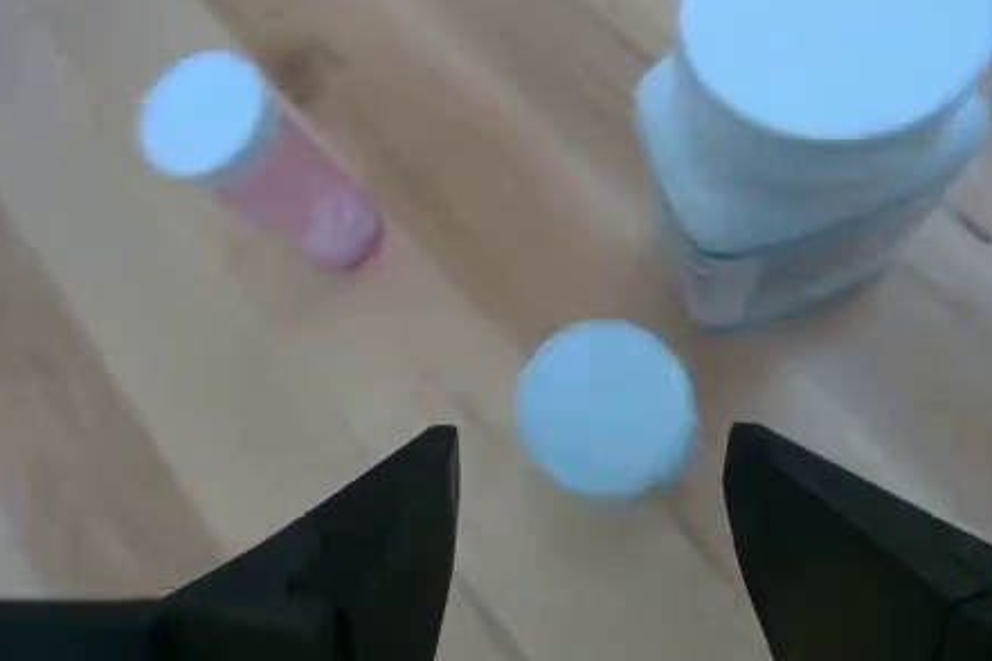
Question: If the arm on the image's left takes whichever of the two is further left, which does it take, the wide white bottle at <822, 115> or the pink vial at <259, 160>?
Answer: the pink vial

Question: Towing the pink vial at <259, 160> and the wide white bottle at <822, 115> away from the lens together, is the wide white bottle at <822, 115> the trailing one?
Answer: yes

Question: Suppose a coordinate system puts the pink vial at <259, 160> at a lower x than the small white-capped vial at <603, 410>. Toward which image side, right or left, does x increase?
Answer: right

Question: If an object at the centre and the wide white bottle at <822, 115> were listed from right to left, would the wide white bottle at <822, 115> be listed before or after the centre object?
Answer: before

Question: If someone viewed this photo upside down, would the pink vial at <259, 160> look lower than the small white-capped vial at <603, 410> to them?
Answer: yes

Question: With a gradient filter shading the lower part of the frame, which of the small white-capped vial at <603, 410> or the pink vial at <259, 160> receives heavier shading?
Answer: the small white-capped vial

